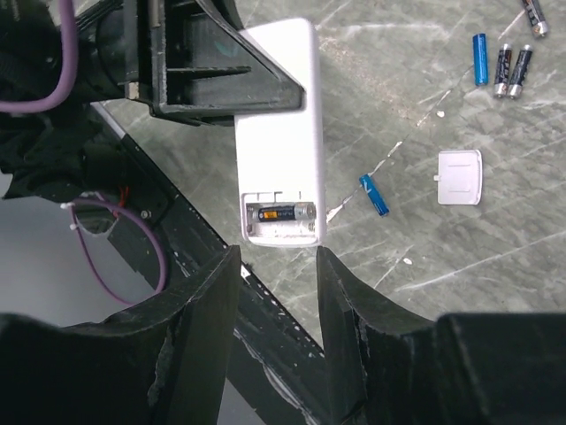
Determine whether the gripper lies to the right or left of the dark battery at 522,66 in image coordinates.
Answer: left
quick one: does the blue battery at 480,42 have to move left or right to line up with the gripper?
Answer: left
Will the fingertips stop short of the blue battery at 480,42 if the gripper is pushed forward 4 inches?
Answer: Yes.
